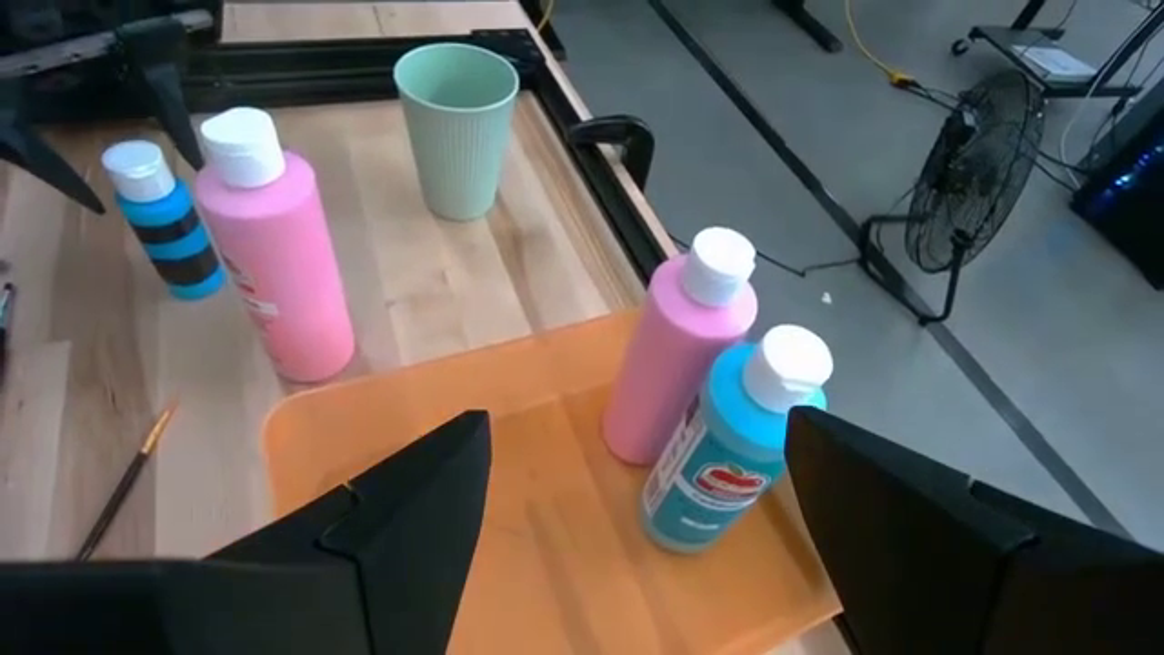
The pink bottle at pixel (257, 191) lies at roughly 253 mm from the camera.
The range from the camera to the mint-green cup is 422 mm.
The true width of the mint-green cup is 68 mm.
Between the translucent orange tray and the teal bottle at pixel (721, 463), the one that comes first in depth is the teal bottle.
Measured along its longest side, the mint-green cup is about 122 mm.
